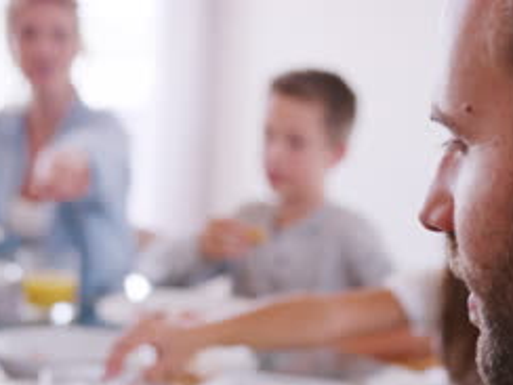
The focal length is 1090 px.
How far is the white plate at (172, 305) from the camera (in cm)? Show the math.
Edge pixels: (98, 316), (248, 301)
Actual size ≈ 30.4 cm
Size in the image = √((248 - 98)² + (316 - 301)²) = 151 px
Distance from the camera = focal length · actual size / size in the image = 1090 · 30.4 / 151 = 219.4 cm
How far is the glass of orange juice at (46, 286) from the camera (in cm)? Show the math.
Edge pixels: (38, 247), (38, 318)
Actual size ≈ 14.1 cm
Size in the image = 318 - 247 = 71 px
Distance from the camera = focal length · actual size / size in the image = 1090 · 14.1 / 71 = 216.5 cm
